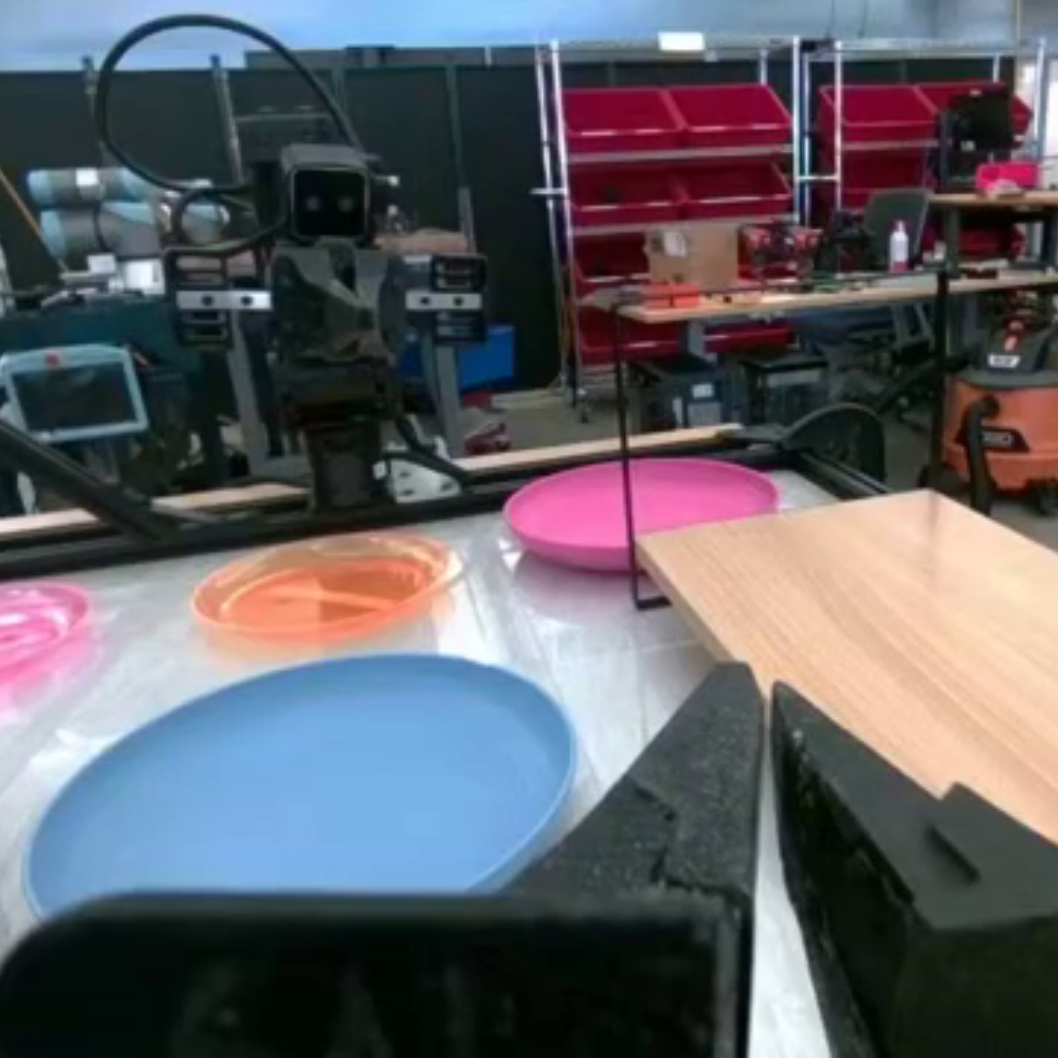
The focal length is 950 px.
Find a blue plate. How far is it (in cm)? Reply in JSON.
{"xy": [362, 774], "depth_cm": 39.6}
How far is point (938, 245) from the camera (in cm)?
350.9
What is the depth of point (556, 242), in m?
3.69
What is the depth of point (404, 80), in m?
3.46
